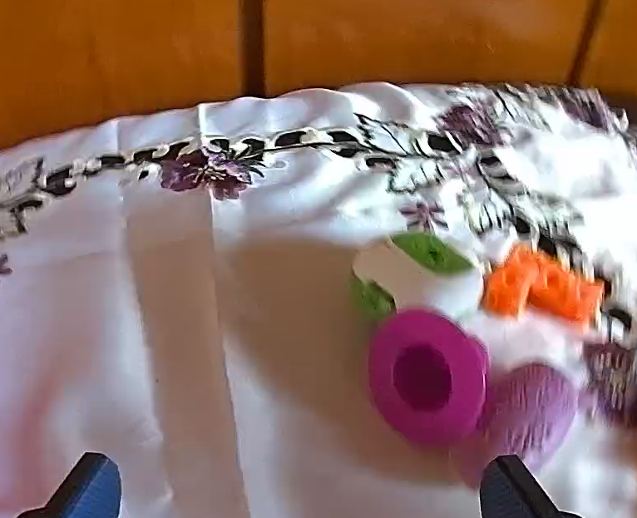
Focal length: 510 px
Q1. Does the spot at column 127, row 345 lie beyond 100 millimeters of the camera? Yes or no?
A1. yes

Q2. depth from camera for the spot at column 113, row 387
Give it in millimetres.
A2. about 212 millimeters

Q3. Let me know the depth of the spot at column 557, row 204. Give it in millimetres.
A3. about 334 millimeters

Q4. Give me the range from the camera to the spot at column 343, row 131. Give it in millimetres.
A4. about 365 millimeters

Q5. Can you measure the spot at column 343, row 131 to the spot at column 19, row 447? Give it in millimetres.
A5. about 291 millimeters

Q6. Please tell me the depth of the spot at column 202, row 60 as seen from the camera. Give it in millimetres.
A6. about 415 millimeters

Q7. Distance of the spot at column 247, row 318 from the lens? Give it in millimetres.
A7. about 245 millimeters

